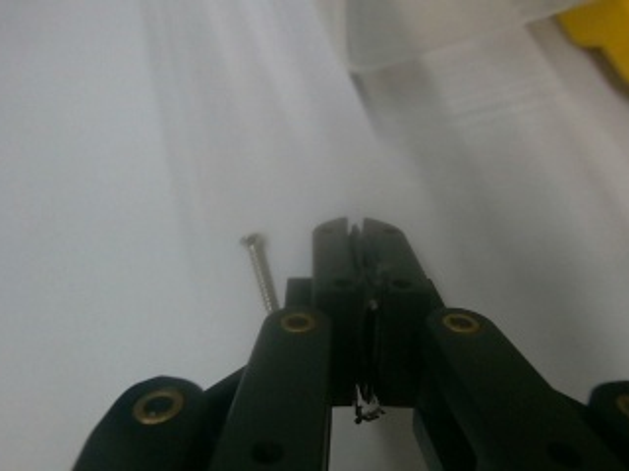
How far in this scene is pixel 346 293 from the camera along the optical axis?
0.254 ft

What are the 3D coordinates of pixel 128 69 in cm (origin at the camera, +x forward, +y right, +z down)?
(15.7, -6.9, -6.1)

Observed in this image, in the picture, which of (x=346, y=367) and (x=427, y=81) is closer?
(x=346, y=367)

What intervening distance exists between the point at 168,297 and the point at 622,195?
138mm

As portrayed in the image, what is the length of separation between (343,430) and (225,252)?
0.06 m

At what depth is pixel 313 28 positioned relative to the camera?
159mm

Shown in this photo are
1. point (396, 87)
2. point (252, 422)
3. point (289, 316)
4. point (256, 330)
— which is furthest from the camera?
point (396, 87)

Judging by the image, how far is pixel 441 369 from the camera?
0.06 metres

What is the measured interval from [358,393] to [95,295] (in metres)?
0.09

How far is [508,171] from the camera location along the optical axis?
5.23 inches

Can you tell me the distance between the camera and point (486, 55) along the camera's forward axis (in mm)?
150

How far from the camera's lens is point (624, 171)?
0.428 feet

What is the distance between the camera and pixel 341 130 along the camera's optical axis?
5.60 inches

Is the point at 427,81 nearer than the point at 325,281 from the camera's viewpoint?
No

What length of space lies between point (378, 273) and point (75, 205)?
10.7cm

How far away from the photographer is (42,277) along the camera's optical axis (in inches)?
5.06

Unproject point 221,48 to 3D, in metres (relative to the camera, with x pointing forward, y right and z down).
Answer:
(0.158, -0.035, -0.070)

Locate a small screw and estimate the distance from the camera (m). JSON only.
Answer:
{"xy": [260, 271], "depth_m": 0.125}
